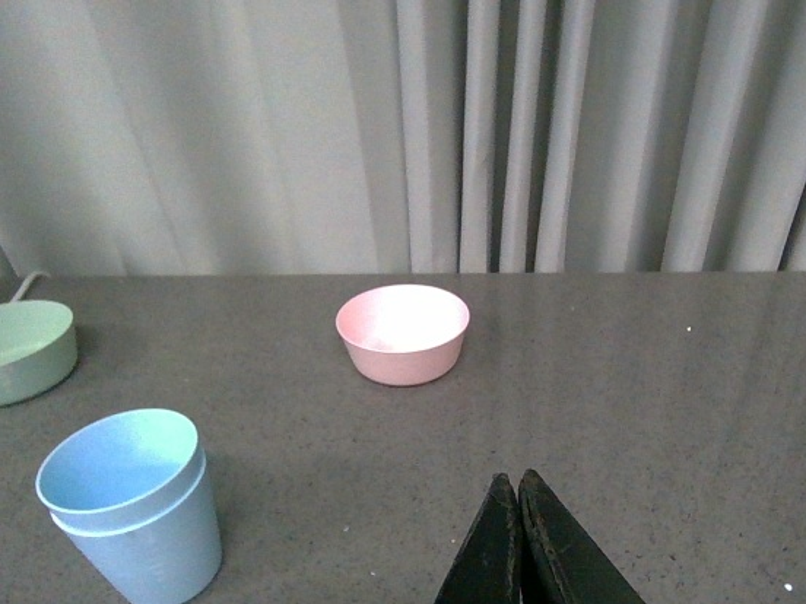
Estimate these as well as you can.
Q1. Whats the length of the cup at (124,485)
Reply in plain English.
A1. The longest measurement of the cup at (124,485) is around 11.2 cm.

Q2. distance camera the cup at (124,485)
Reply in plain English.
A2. The distance from the camera to the cup at (124,485) is 33.5 cm.

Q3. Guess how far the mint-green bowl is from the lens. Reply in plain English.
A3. The mint-green bowl is at a depth of 54.5 cm.

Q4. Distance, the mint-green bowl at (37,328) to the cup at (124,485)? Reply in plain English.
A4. The actual distance between the mint-green bowl at (37,328) and the cup at (124,485) is close to 31.4 cm.

